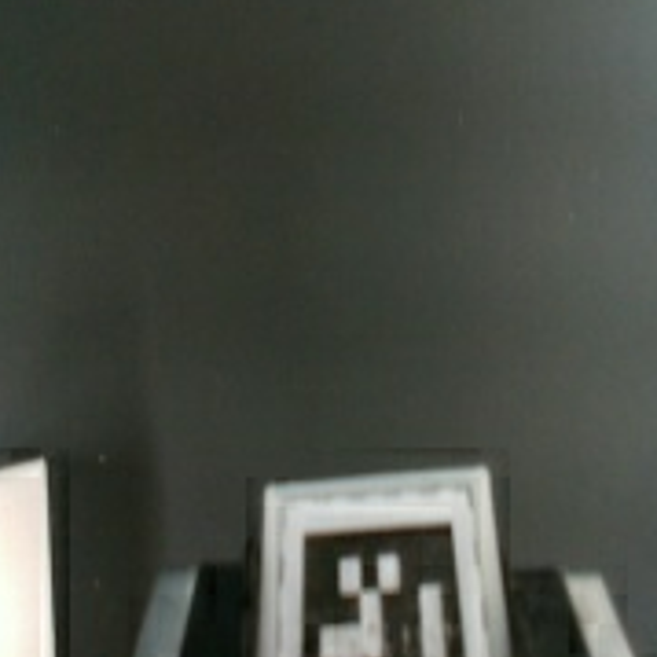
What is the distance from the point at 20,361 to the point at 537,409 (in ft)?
0.506

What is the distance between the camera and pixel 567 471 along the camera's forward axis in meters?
0.166

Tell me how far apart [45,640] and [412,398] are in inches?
4.51

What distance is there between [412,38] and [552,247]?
0.054 m

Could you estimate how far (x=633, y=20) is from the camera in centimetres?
16.6

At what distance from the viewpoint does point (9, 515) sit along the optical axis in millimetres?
161

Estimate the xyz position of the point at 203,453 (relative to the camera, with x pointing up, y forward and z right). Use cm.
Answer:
(-2.1, 17.4, -3.7)

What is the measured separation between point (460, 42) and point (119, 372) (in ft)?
0.381

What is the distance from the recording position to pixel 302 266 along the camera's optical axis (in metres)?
0.172

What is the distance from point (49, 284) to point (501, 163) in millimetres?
137

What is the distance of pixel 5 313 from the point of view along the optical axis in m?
0.178

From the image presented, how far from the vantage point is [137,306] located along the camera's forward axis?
0.577 ft

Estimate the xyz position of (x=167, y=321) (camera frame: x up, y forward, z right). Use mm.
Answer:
(1, 175, -48)

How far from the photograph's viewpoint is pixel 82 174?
0.582 ft

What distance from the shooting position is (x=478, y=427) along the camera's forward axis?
0.552 feet

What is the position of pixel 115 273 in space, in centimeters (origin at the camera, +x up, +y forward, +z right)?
(0.9, 17.6, -6.4)

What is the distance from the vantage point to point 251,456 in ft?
0.567

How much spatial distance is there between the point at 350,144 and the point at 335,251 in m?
0.018
